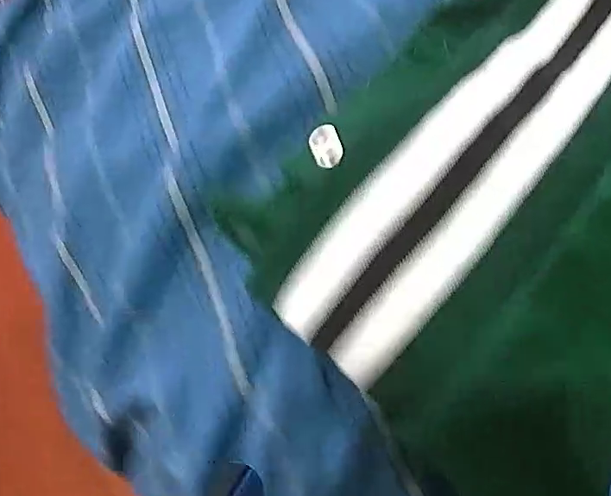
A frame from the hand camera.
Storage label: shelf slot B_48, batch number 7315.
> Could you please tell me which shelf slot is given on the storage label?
The shelf slot on the label is B_48.
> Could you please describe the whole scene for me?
A blue cloth with thin pale stripes lies beside and partly against a green cloth crossed by bold white and black bands. A small white item with darker marks rests on the green cloth, and a reddish-orange surface shows at the left edge. The picture is somewhat blurry.
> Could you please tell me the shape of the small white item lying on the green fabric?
Roughly oval, with rounded edges
> Quick one: the point at (286, 73) or the point at (427, 474), which is farther out from the camera? Answer in JSON.
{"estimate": "point at (286, 73)"}
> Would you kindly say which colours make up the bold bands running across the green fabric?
White and black
